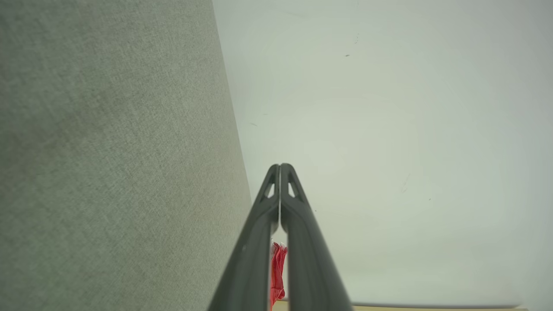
### Of the point at (436, 101) and the point at (160, 292), which has the smaller depth?
the point at (160, 292)

### What's the front-to-back distance from the point at (111, 126) to the point at (163, 254), relative to the camera, in cm? Round it.
7 centimetres

### What is the distance between the camera and the point at (402, 145), in cm? Round it.
52 centimetres

### Say the depth of the point at (157, 264). Give it in cm. Round it.
21 centimetres

### From this vantage point, how far off is the point at (504, 24), in cm? Round it.
37 centimetres

